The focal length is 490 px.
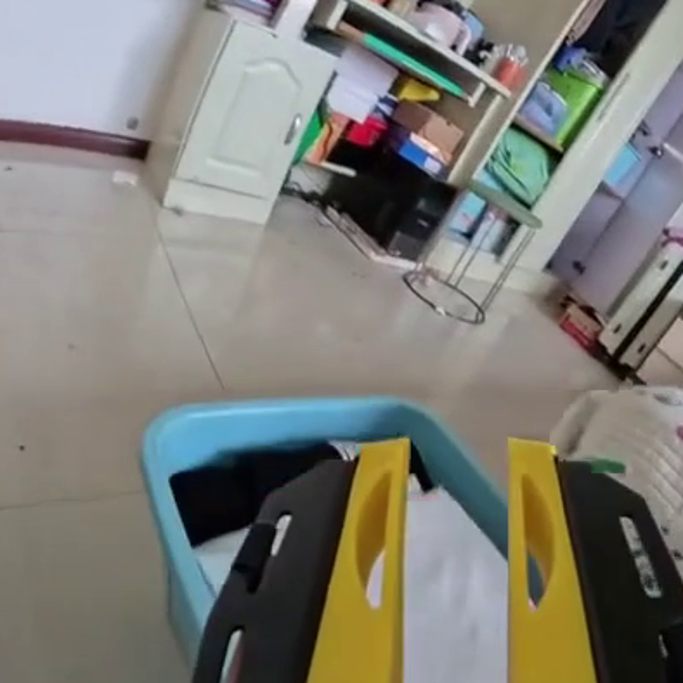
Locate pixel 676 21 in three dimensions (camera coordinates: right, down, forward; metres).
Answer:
(2.025, -2.288, 2.412)

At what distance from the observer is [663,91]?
2968 mm

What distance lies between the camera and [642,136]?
3.133 m

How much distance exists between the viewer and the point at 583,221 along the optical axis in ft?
11.625

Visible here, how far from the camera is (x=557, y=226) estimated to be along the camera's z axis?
3.294 meters

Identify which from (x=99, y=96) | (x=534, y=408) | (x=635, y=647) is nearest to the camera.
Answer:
(x=635, y=647)

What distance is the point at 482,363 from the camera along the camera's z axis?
7.325 feet

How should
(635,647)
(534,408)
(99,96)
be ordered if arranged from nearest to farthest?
(635,647) → (534,408) → (99,96)

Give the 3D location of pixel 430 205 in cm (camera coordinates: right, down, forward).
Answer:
(48.2, -78.7, 274.2)

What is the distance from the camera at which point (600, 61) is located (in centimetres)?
262.1

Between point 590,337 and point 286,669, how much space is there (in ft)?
11.588

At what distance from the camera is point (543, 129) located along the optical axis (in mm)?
2756

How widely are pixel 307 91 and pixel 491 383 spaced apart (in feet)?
5.284

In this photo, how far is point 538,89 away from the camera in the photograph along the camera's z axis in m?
2.590

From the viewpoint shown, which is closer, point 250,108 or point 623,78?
point 250,108

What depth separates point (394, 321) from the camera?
2.217m

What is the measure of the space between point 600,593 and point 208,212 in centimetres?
255.4

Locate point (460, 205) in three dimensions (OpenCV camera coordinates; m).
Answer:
(0.666, -0.817, 2.795)

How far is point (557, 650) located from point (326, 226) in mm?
2989

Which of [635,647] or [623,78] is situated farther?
[623,78]

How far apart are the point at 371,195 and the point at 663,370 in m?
2.067

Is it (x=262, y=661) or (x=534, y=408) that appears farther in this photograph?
(x=534, y=408)

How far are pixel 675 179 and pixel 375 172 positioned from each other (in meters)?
2.264
